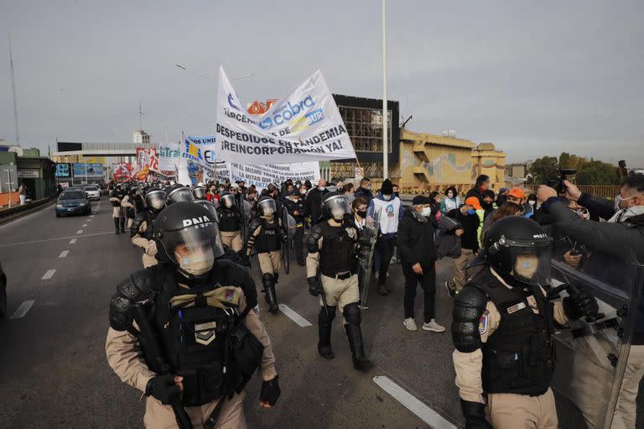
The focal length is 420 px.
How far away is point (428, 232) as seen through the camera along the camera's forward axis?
18.1 feet

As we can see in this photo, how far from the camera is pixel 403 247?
5.49 metres

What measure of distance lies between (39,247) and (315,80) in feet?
33.9

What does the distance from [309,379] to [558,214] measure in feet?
8.94

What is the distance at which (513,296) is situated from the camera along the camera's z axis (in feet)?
7.39

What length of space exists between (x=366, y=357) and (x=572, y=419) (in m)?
1.99

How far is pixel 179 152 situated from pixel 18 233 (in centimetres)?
1000

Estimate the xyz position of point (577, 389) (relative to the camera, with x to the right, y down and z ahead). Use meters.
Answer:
(1.62, 1.11, 2.69)

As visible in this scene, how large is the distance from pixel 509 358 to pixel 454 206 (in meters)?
7.07

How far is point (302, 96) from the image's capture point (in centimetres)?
920

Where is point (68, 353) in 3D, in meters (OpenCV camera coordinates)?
(-3.00, 1.63, 5.02)

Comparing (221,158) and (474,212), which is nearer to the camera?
(474,212)

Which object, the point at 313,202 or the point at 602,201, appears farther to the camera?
the point at 313,202

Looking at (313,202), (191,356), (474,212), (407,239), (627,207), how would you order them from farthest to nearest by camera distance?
(313,202)
(474,212)
(407,239)
(627,207)
(191,356)

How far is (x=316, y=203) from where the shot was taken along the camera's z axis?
36.4 feet

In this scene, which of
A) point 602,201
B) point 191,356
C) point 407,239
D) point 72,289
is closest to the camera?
point 191,356

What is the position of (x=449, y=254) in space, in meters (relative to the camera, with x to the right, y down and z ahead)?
(1.85, 0.58, 6.15)

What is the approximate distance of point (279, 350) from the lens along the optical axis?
4.94 meters

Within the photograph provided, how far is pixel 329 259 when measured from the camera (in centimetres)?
464

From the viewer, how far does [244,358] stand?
7.02 feet

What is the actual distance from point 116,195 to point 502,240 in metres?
16.2

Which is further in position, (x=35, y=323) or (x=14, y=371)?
(x=35, y=323)

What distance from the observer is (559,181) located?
12.8 feet
